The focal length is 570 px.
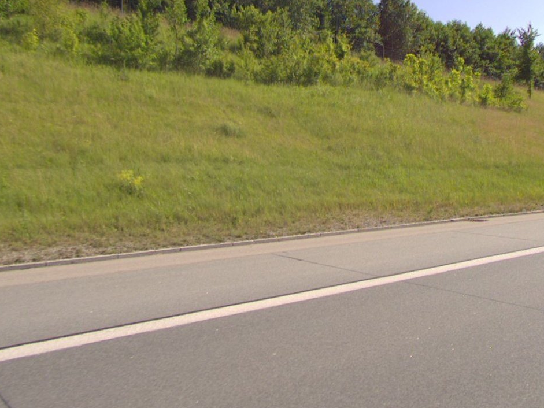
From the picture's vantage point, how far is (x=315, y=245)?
10106mm

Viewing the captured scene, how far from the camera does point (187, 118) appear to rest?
17.7m

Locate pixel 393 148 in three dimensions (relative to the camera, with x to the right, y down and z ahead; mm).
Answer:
(4375, -1904, 20408)

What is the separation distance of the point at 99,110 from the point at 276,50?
51.6 feet

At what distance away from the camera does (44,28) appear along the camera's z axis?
20.2 m

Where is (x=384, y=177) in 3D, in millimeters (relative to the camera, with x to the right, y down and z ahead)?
(3456, -784, 17524)

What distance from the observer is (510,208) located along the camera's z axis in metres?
17.5

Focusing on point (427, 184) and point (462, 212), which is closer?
point (462, 212)

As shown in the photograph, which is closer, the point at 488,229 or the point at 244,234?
the point at 244,234

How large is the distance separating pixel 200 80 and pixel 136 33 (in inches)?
119

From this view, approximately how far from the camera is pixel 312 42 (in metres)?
32.5

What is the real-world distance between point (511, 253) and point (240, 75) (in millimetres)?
16981

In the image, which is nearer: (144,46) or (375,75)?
(144,46)

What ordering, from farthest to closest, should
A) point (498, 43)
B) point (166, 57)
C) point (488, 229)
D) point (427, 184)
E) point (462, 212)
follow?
point (498, 43)
point (166, 57)
point (427, 184)
point (462, 212)
point (488, 229)

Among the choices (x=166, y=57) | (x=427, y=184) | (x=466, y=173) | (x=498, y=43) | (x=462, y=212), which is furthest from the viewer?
(x=498, y=43)

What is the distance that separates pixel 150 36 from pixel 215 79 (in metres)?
3.47

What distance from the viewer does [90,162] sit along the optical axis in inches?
517

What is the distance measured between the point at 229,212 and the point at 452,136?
14.4 meters

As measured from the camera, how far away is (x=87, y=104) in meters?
16.5

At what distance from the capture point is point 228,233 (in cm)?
1133

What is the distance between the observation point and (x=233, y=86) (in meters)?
22.3

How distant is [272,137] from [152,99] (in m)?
4.06

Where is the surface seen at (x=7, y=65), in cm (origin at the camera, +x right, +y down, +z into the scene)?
(-787, -397, 1708)
